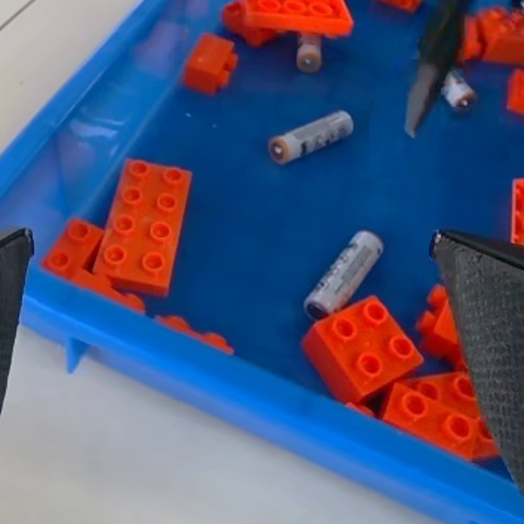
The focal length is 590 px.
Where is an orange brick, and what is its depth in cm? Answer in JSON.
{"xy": [368, 346], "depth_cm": 20.8}
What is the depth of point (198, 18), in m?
0.302
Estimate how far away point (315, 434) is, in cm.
15.3
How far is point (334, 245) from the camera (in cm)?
25.4
